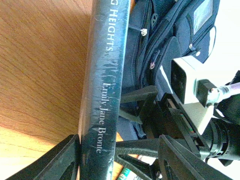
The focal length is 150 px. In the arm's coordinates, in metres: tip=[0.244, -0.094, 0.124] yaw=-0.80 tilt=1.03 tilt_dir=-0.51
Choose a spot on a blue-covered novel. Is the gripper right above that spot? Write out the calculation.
Blue-covered novel: at (99, 94)
Where the gripper would land: (32, 113)
Gap right in the picture ≈ -0.021 m (measured parallel to the ground, though from here the point appears right of the landing spot)
Gap up in the picture ≈ 0.037 m
Picture right, in the arm's axes = (cos(yaw), sin(yaw)) = (cos(-0.80), sin(-0.80)) = (0.697, -0.717)
Picture up, in the arm's axes = (-sin(yaw), cos(yaw)) = (0.717, 0.697)
Move = gap right * picture right + gap up * picture up = -0.021 * (0.697, -0.717) + 0.037 * (0.717, 0.697) = (0.012, 0.041) m
New position = tip + move = (0.244, -0.094) + (0.012, 0.041) = (0.256, -0.053) m
Distance to move = sqrt(0.012^2 + 0.041^2) = 0.043 m
Lined up (within 0.02 m)? 0.043 >= 0.02, so no
